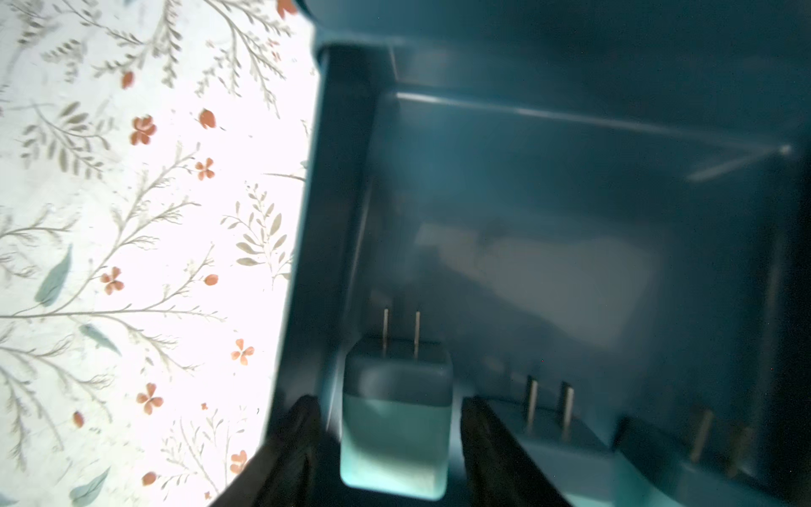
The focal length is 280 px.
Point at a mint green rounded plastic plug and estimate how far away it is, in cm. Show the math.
Location: (395, 429)
Opposite edges: (342, 400), (451, 407)
Size in the image = √((451 − 342)² + (407 − 400)²) = 109 px
Physical size ≈ 3.8 cm
Distance from the camera = focal length × physical size / size in the image = 280 × 3.8 / 109 = 9.8 cm
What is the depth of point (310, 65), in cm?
15.0
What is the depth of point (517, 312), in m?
0.126
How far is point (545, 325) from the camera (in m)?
0.124
